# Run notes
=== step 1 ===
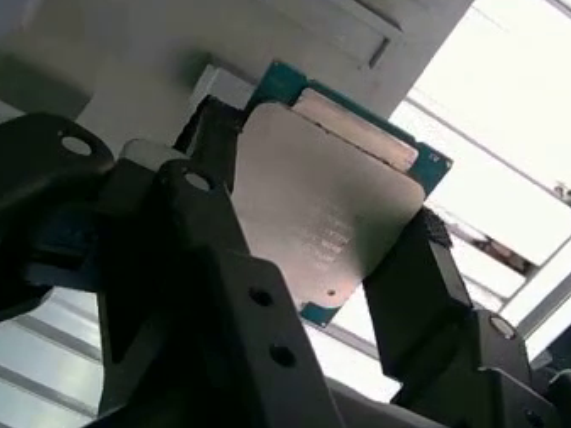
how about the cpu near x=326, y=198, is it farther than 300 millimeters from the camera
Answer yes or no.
no
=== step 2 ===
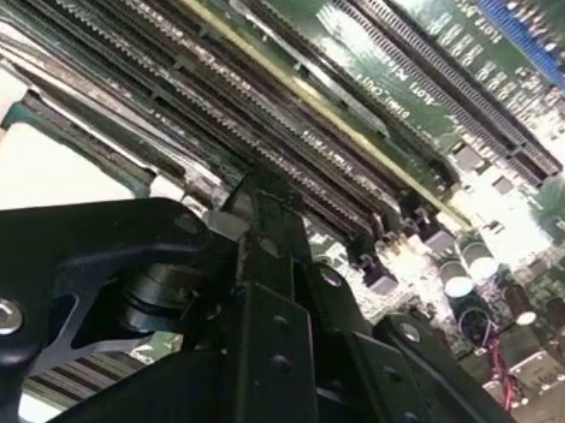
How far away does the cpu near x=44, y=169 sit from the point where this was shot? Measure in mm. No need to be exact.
150 millimeters
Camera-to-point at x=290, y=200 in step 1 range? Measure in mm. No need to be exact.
147 millimeters
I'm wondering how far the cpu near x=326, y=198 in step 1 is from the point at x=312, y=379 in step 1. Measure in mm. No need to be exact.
73 millimeters
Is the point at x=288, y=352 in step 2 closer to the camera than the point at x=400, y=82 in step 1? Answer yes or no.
yes
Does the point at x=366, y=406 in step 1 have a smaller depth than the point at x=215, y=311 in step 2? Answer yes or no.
yes
